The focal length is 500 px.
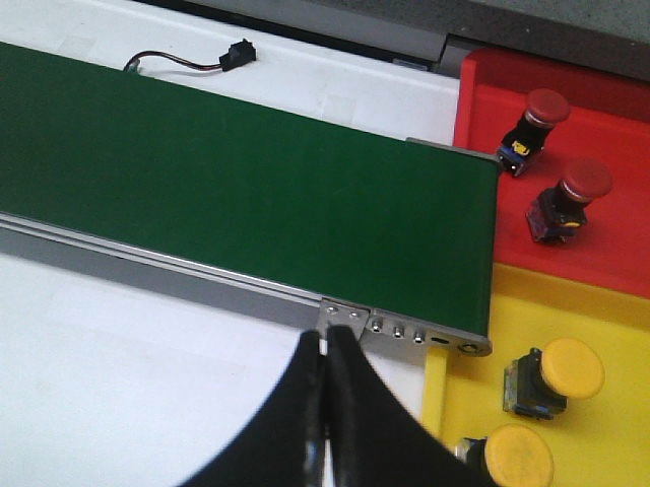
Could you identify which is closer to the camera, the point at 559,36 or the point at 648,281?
the point at 648,281

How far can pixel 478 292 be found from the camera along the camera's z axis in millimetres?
339

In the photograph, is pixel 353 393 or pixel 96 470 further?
pixel 96 470

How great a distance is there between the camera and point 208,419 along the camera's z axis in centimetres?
34.7

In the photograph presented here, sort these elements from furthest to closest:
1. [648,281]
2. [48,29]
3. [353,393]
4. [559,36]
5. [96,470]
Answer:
[48,29] > [559,36] > [648,281] > [96,470] > [353,393]

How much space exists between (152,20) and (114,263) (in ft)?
0.98

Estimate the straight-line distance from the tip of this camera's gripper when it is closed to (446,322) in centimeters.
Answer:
22.5

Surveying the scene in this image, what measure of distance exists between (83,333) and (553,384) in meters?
0.32

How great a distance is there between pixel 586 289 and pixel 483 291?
110mm

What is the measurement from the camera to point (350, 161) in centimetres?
38.7

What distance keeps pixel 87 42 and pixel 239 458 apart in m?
0.56

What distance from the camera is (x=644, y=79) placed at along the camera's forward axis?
0.49m

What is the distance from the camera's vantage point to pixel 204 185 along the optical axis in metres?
0.36

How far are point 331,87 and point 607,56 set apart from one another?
10.48 inches

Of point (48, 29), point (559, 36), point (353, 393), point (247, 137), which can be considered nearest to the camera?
point (353, 393)

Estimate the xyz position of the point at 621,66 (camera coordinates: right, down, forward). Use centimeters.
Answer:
(28.9, -16.0, 48.7)

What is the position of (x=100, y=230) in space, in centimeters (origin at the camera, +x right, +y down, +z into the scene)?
(-14.8, -0.1, 33.6)

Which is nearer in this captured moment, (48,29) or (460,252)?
(460,252)

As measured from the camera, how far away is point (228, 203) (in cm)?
35.8

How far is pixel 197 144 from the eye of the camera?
0.38 metres

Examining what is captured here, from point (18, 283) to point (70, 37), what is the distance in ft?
0.93

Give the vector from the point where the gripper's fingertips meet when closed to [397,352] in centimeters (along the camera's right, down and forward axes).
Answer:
(5.5, 6.1, 26.9)

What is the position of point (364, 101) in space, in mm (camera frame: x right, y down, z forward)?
(44, -134, 516)

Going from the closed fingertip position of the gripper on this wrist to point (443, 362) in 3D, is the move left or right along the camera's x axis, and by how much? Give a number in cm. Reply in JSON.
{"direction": "right", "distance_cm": 8.2}

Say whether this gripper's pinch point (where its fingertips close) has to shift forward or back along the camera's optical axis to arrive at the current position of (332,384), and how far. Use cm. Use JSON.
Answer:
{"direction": "back", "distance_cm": 2.8}

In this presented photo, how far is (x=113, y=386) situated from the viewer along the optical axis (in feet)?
1.16

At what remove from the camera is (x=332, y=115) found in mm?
503
